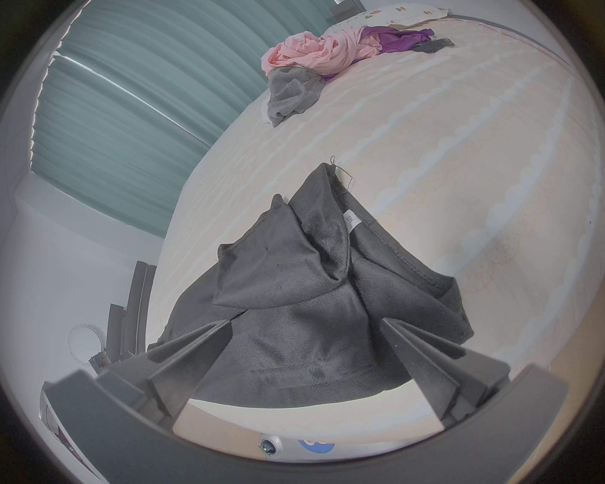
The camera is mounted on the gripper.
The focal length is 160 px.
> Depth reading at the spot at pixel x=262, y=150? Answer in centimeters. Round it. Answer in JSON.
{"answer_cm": 33}
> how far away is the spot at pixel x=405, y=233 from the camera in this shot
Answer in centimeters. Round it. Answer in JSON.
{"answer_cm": 11}
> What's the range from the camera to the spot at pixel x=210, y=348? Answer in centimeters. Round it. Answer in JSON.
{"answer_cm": 7}
